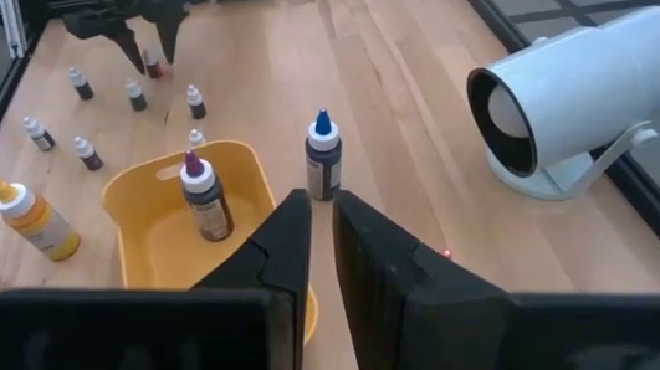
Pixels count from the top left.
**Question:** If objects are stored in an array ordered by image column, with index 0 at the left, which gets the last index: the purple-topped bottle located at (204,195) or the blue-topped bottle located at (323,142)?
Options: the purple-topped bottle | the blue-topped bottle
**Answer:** the blue-topped bottle

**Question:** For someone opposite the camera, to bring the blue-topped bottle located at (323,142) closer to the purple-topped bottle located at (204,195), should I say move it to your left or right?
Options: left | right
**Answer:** right

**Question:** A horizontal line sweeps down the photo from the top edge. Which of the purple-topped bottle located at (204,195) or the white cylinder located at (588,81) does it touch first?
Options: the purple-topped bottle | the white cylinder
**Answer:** the white cylinder

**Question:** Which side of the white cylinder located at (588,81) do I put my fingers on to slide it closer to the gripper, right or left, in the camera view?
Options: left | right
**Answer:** right

